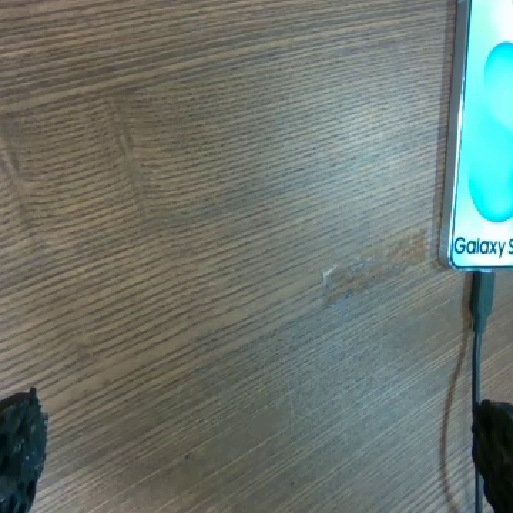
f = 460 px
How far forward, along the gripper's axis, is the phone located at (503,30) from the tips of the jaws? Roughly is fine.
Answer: 0.19 m in the pointing direction.
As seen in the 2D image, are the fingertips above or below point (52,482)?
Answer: The fingertips appear above point (52,482) in the 2D image.
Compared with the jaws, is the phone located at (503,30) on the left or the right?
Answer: right
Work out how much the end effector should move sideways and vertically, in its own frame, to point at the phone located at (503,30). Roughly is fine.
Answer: Shift 0.12 m right and 0.07 m up.
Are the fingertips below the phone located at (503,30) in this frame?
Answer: Yes.
